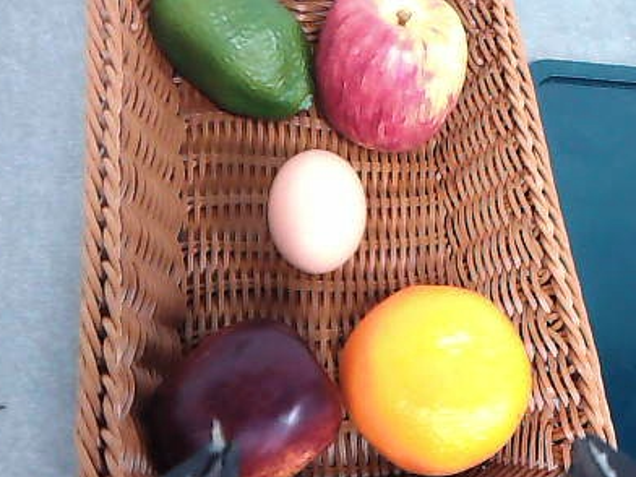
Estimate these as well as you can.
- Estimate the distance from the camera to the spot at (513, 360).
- around 28.0 cm
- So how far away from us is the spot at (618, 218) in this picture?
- around 40.2 cm
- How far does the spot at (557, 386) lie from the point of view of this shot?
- around 29.7 cm
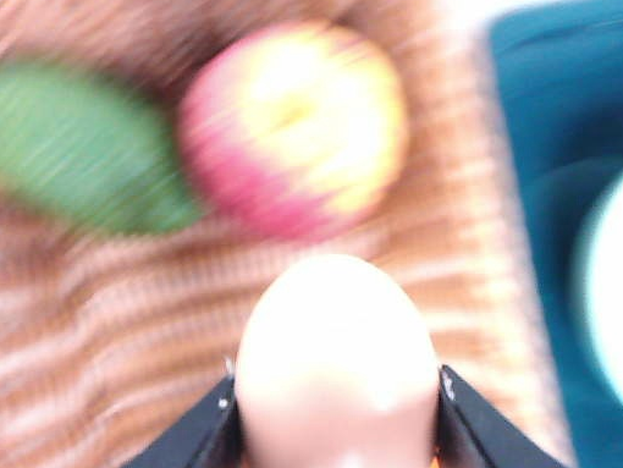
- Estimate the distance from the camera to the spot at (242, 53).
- around 18.5 cm
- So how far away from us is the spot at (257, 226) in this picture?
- around 18.6 cm
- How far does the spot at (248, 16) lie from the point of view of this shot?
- around 21.8 cm
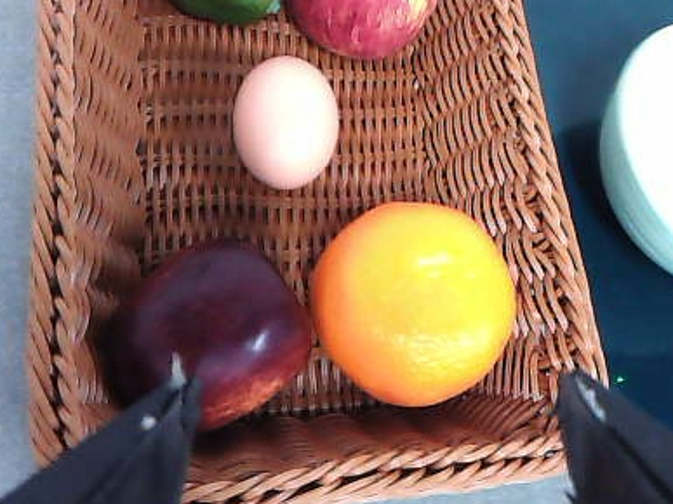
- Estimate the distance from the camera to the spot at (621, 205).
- around 34.4 cm
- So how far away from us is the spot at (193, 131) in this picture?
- around 34.5 cm
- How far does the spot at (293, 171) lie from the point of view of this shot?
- around 31.4 cm
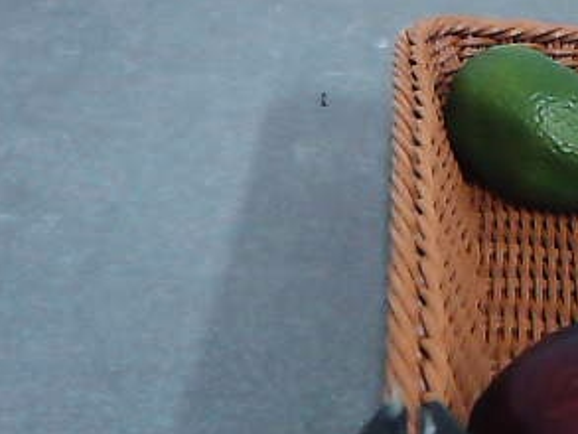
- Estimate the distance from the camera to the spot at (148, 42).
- around 52.4 cm
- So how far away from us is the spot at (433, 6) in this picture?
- around 59.4 cm
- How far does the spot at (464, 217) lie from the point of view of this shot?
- around 34.1 cm
